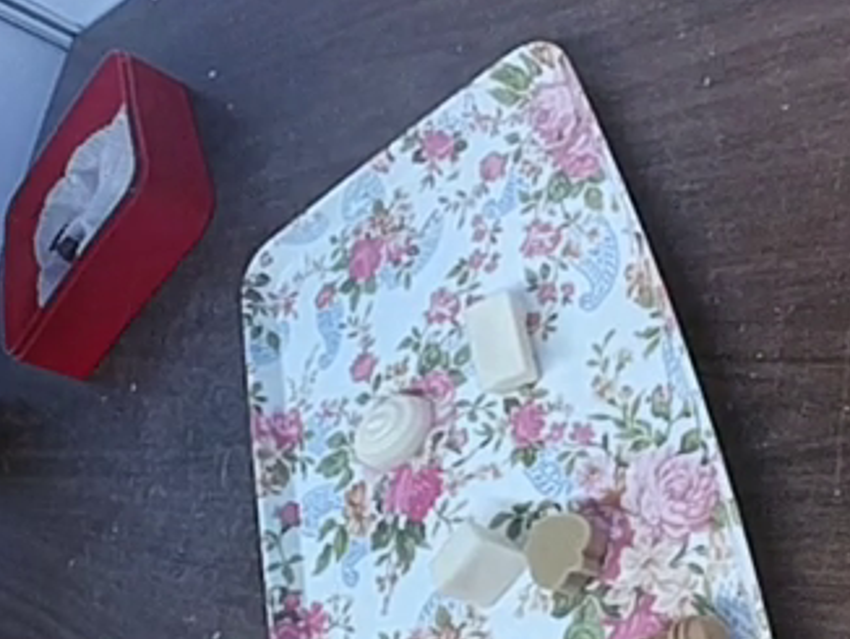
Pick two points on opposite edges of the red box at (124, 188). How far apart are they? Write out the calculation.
Actual span ≈ 22.3 cm
Opposite edges: (13, 356), (186, 95)
Span in pixels = √((186 - 13)² + (356 - 95)²) = 313 px
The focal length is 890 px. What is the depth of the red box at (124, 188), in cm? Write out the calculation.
Depth = focal length · actual span / span in pixels = 890 · 22.3 / 313 = 63.4 cm
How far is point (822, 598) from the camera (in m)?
0.230
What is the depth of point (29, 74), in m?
0.926
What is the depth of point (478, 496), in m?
0.334
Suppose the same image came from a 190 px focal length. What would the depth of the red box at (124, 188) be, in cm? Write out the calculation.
Depth = focal length · actual span / span in pixels = 190 · 22.3 / 313 = 13.5 cm
